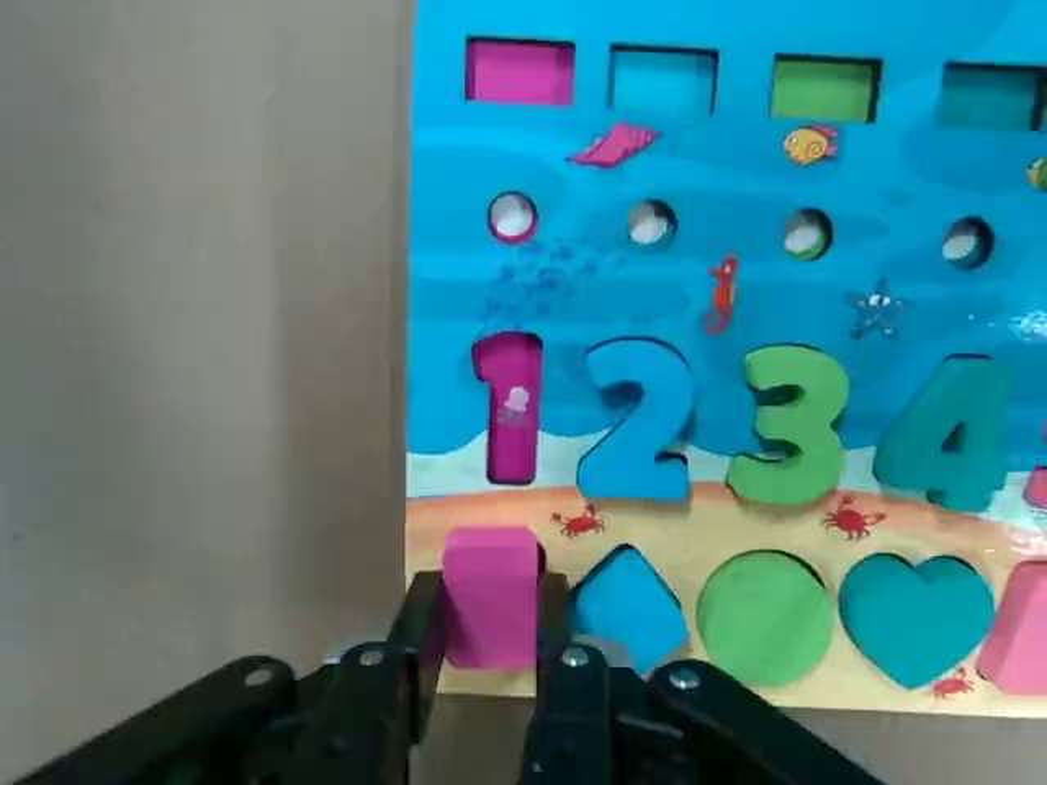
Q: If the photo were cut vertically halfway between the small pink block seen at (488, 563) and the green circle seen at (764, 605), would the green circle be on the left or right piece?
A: Right
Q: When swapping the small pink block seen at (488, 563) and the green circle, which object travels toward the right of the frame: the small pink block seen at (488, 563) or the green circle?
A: The small pink block
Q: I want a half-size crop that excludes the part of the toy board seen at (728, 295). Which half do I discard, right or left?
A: Right
